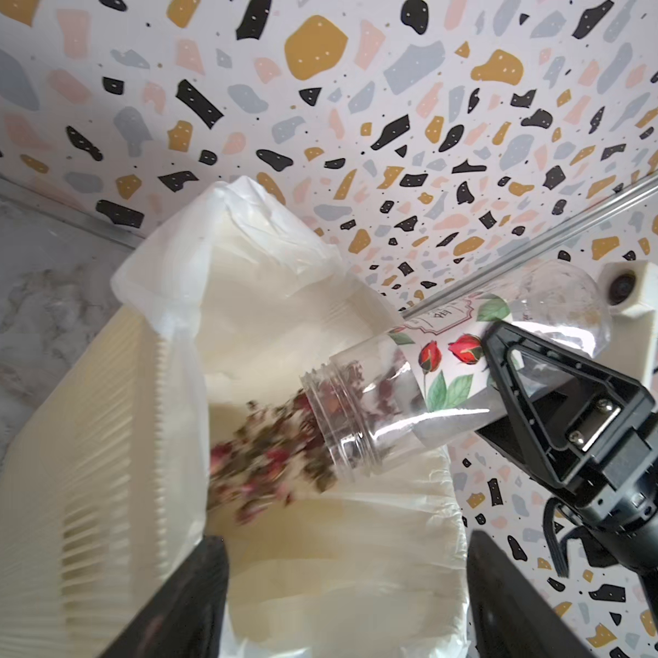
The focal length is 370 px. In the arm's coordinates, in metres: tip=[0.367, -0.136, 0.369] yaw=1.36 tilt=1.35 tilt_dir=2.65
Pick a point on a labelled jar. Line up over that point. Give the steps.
Labelled jar: at (398, 394)
Going straight down, the gripper lands at: (47, 629)
Gap right in the picture ≈ 0.039 m
Gap up in the picture ≈ 0.069 m
Picture right, in the arm's axes = (cos(yaw), sin(yaw)) = (cos(1.36), sin(1.36)) = (0.209, 0.978)
Picture up, in the arm's axes = (-sin(yaw), cos(yaw)) = (-0.978, 0.209)
Move = gap right * picture right + gap up * picture up = 0.039 * (0.209, 0.978) + 0.069 * (-0.978, 0.209) = (-0.059, 0.053) m
New position = tip + move = (0.367, -0.136) + (-0.059, 0.053) = (0.308, -0.083) m
Distance to move = sqrt((-0.059)^2 + 0.053^2) = 0.079 m
Lined up already (within 0.02 m)? 0.079 >= 0.02, so no
